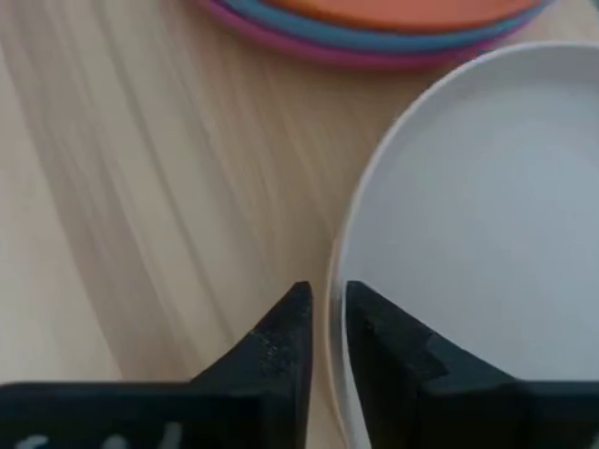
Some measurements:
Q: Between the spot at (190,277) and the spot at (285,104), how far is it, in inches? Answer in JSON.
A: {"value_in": 3.5}
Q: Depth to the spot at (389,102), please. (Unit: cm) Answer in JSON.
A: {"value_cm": 17.8}
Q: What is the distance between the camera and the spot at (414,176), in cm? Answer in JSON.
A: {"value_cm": 14.2}
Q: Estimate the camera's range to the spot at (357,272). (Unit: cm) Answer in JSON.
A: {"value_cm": 13.0}
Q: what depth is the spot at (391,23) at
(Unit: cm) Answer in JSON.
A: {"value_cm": 13.2}
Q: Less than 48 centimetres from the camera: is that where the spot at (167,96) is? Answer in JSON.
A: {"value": true}
